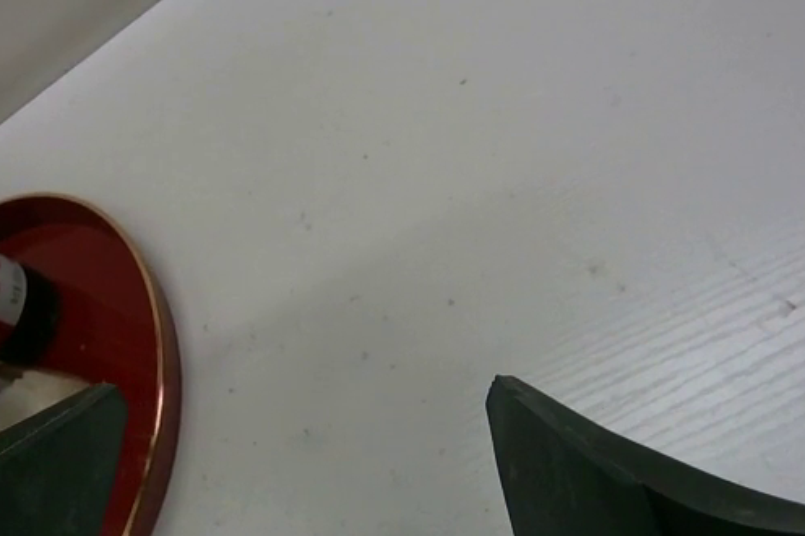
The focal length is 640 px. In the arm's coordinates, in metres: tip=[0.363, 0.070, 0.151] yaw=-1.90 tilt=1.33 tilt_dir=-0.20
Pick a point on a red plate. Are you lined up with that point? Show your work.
Red plate: pixel (116, 337)
Going straight down, the gripper lands at: (467, 479)
Offset right in the image ≈ -0.189 m
Offset up in the image ≈ 0.093 m
Image right, in the arm's axes = (cos(yaw), sin(yaw)) = (cos(-1.90), sin(-1.90)) = (-0.323, -0.946)
Image up, in the arm's axes = (-sin(yaw), cos(yaw)) = (0.946, -0.323)
Move = offset right × image right + offset up × image up = -0.189 × (-0.323, -0.946) + 0.093 × (0.946, -0.323) = (0.149, 0.149) m
Goal = tip + move = (0.363, 0.070) + (0.149, 0.149) = (0.512, 0.219) m
Length of the move = √(0.149² + 0.149²) = 0.211 m
Lined up (within 0.02 m)? 0.211 ≥ 0.02, so no
